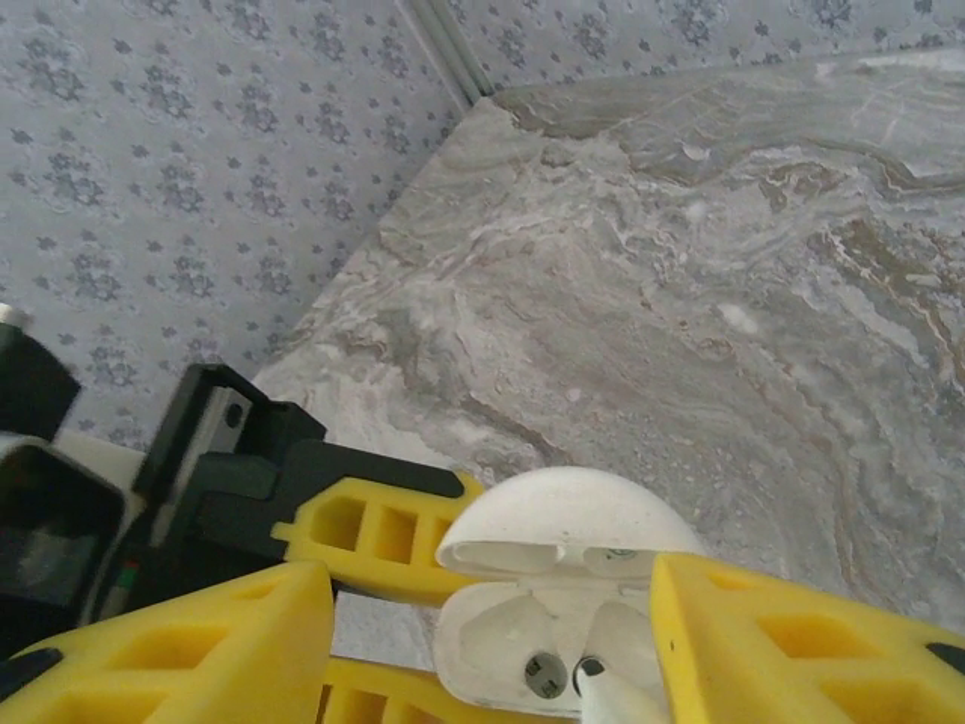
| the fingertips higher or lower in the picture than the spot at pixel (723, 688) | Higher |
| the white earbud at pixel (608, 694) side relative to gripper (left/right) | Right |
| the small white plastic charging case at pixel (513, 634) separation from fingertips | 1.7 cm |
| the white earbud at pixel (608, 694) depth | 9.1 cm |
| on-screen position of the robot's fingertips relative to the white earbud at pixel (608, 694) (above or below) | Above |
